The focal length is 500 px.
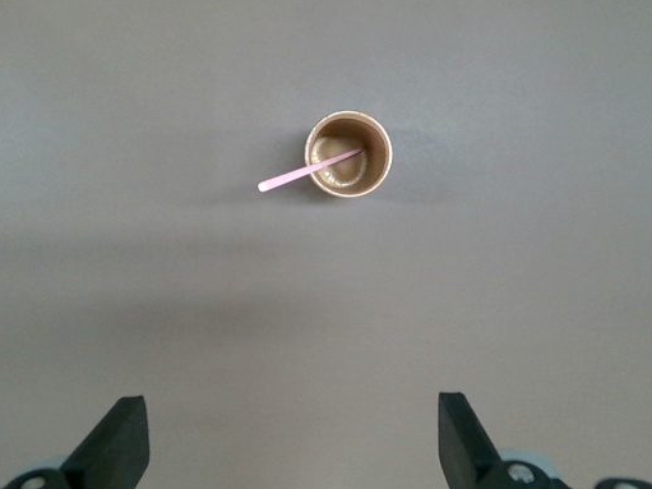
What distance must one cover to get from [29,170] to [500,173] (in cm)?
54.8

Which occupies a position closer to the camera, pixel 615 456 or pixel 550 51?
pixel 550 51

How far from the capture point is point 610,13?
1.814 ft

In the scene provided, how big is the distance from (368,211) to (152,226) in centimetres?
25.3

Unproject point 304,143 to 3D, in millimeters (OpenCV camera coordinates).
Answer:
(-25, -116, 566)

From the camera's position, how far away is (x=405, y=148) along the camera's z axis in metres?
0.57

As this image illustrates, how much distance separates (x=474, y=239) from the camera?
23.11 inches

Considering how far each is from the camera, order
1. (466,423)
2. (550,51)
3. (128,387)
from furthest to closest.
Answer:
1. (128,387)
2. (550,51)
3. (466,423)

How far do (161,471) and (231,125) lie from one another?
0.43 meters

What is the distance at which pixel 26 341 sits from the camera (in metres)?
0.59

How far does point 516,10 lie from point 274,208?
0.36 metres

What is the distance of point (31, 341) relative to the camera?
593mm

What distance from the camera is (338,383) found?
23.99 inches

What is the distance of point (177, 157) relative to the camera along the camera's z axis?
1.856 ft

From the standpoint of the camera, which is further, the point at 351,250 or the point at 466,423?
the point at 351,250

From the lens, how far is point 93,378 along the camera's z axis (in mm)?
601

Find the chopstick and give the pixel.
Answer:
(283, 180)

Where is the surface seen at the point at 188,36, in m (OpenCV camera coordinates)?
(-0.156, -0.235, 0.547)
